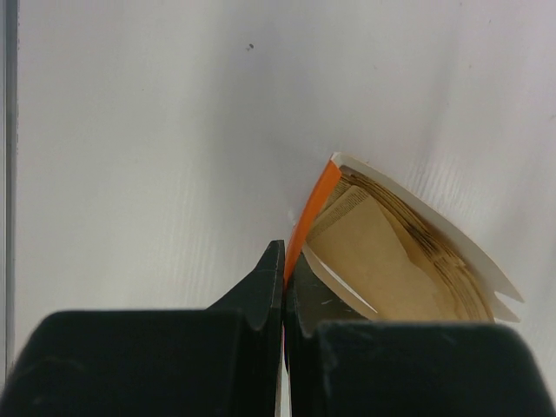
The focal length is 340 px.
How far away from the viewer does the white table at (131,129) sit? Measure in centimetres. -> 23.1 cm
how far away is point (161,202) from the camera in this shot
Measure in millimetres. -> 242 mm
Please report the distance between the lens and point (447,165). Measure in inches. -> 9.3 in
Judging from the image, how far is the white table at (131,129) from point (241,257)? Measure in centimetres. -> 11.7 cm
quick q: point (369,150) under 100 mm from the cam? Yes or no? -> no
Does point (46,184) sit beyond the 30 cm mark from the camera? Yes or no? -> no
